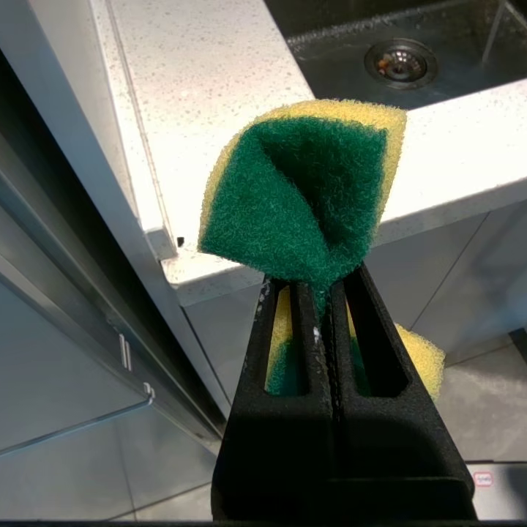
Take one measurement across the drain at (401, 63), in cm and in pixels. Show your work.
True size ≈ 12.0 cm
Edge pixels: (364, 63), (438, 63)
Size in the image = 438 - 364 = 74 px
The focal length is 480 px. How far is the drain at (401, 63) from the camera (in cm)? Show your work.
Distance = focal length · true size / size in the image = 480 · 12.0 / 74 = 77.8 cm
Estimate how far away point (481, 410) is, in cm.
114.3
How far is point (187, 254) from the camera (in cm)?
35.5
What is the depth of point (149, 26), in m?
0.461
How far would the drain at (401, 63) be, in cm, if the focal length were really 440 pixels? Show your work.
Distance = focal length · true size / size in the image = 440 · 12.0 / 74 = 71.4 cm
